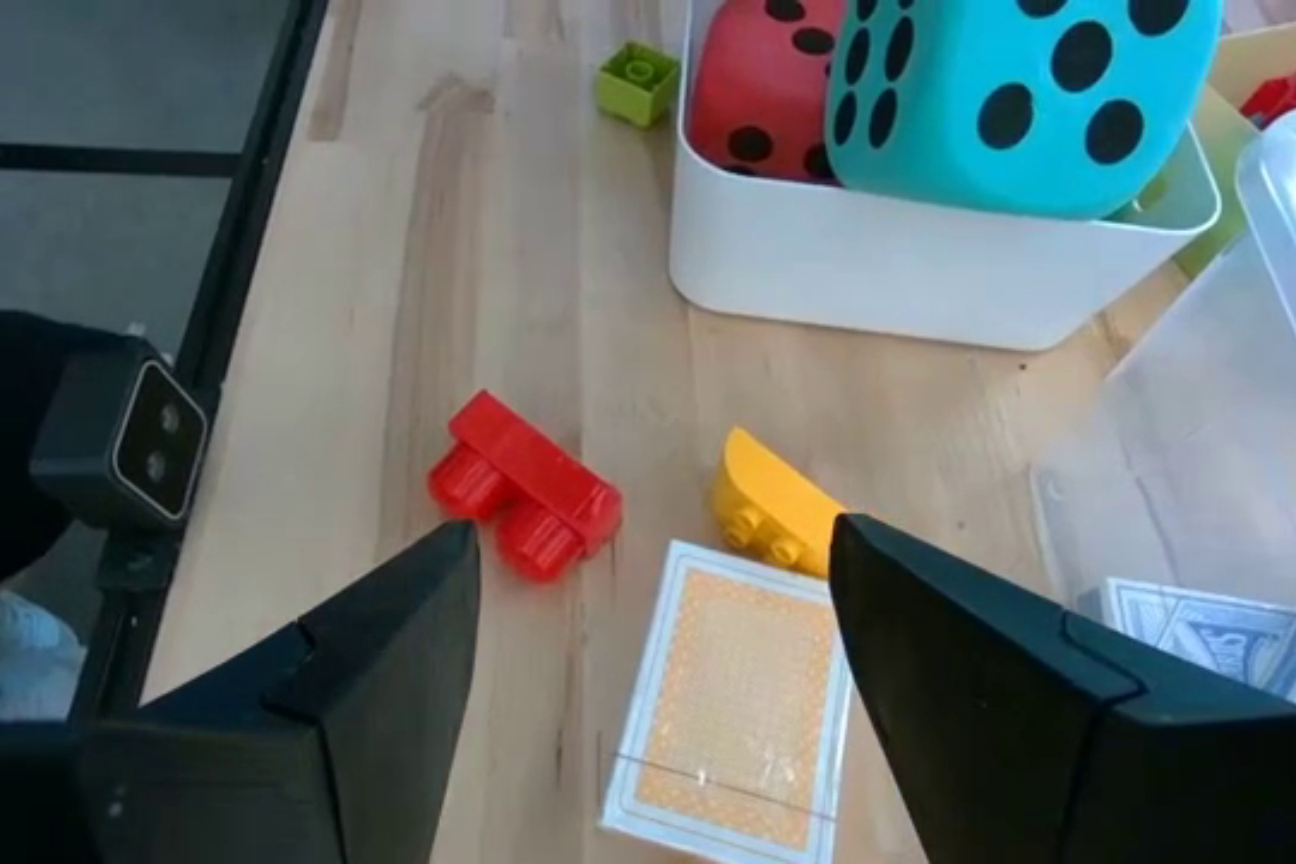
Is the red two-knob plastic block at pixel (529, 488) a place that the little green plastic block at pixel (639, 82) reaches by moving closer to the camera or farther from the camera? -> Closer.
The red two-knob plastic block at pixel (529, 488) stays put; if you carried the small yellow plastic block at pixel (774, 502) there, would you move it right or left across the image? -> Left.
Would getting the little green plastic block at pixel (639, 82) to the orange-backed card pack at pixel (721, 680) involve moving it closer to the camera or farther from the camera? -> Closer.
Judging by the image, which way, down or up, should the orange-backed card pack at pixel (721, 680) go to reach the small yellow plastic block at pixel (774, 502)? -> Up.
